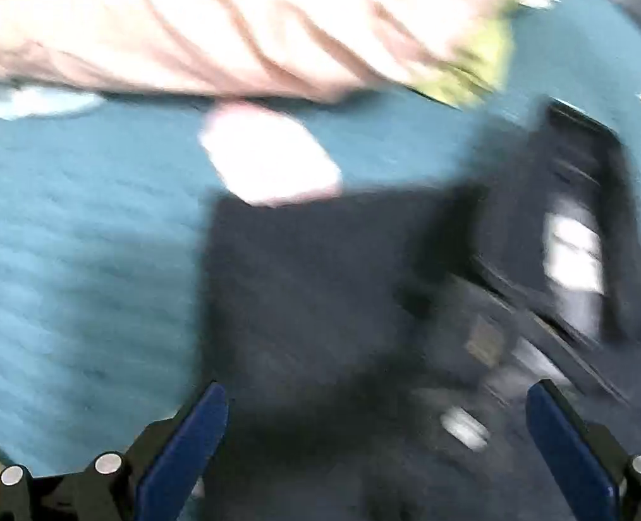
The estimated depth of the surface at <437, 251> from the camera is 20.4 centimeters.
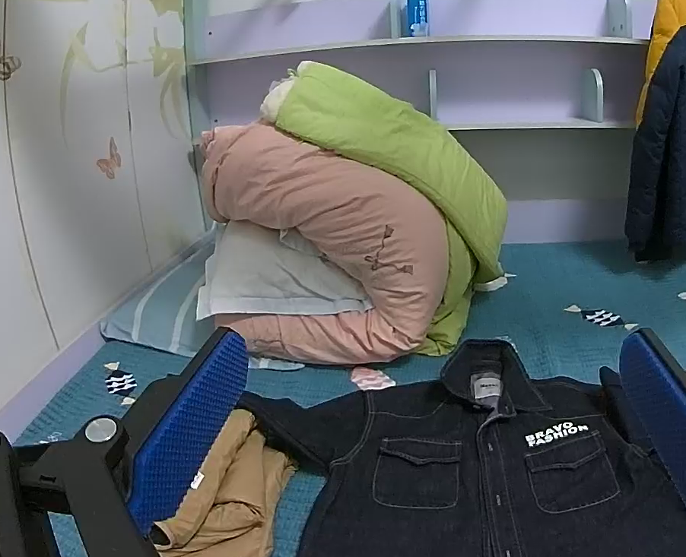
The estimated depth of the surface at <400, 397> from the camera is 80.1 centimeters.
